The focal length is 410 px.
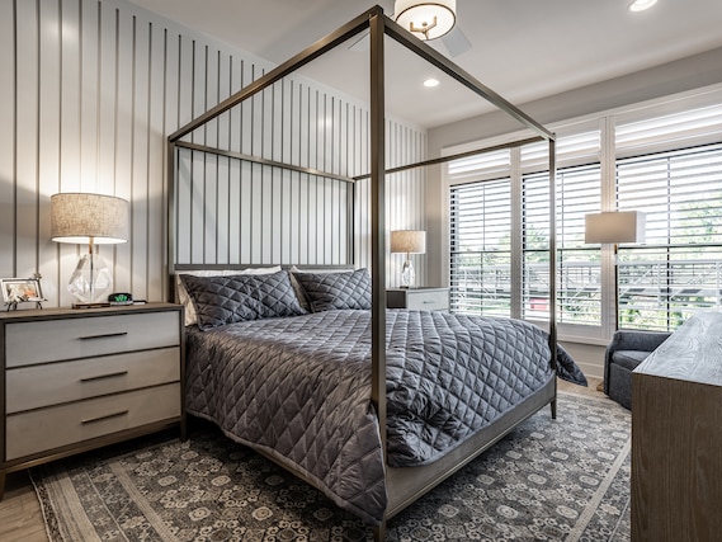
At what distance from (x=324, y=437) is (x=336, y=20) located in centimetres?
273

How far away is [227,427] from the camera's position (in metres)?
2.08

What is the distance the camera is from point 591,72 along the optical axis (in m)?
3.64

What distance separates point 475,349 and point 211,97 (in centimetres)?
263

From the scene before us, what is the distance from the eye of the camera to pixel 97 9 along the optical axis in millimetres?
2531

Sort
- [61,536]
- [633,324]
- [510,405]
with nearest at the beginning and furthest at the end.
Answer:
[61,536], [510,405], [633,324]

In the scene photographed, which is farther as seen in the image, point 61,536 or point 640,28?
point 640,28

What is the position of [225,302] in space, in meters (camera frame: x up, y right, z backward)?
(-0.20, -0.87, -2.63)

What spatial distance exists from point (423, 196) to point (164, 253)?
3.18 meters

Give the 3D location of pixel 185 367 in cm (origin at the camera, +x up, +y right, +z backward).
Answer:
(-57, -104, -244)

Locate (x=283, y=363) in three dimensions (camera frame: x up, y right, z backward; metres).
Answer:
(-0.41, -0.35, -1.84)

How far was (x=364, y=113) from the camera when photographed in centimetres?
435

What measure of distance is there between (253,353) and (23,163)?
169 centimetres

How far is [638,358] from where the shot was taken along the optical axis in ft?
9.51

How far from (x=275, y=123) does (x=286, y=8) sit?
98 cm

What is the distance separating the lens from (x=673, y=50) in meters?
3.25

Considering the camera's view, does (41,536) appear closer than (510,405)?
Yes

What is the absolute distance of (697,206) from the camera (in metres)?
3.30

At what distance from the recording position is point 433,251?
506 centimetres

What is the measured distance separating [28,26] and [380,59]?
2.18 meters

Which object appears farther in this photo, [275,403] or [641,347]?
[641,347]

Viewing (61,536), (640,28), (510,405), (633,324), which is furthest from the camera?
(633,324)

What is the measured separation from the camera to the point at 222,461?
215 cm
